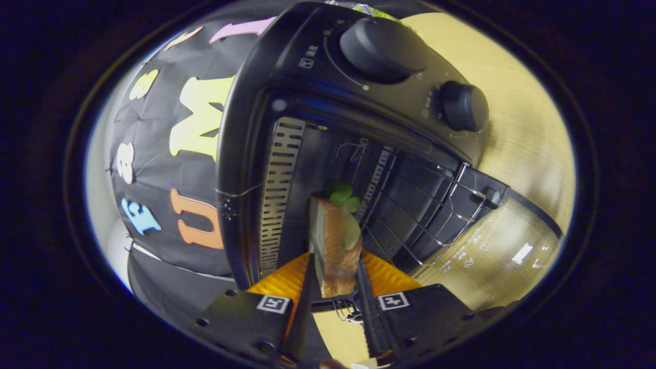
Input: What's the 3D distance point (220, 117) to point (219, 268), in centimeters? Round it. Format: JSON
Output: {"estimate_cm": 81}
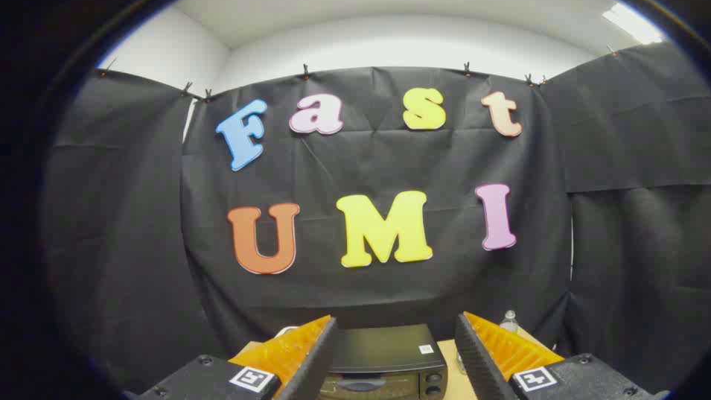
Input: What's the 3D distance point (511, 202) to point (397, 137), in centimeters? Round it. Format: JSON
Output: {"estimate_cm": 59}
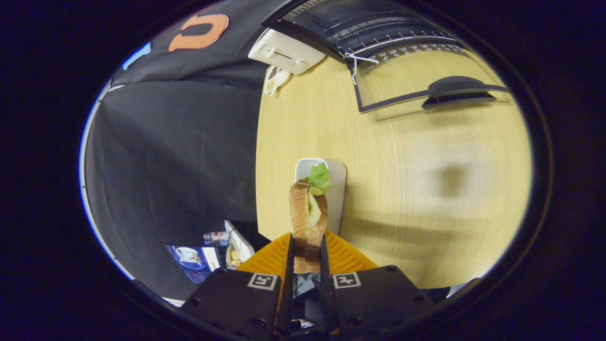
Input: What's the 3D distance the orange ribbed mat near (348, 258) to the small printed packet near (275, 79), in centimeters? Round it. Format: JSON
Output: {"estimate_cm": 51}
